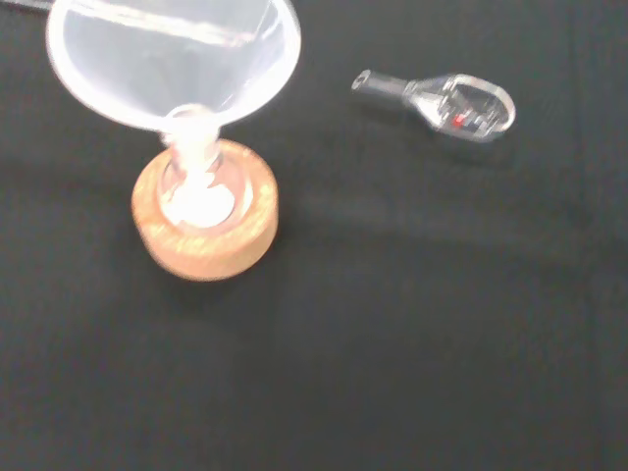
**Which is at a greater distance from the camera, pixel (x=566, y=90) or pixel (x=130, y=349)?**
Pixel (x=566, y=90).

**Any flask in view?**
Yes.

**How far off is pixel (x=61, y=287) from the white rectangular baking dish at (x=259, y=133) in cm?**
There isn't a white rectangular baking dish in this view.

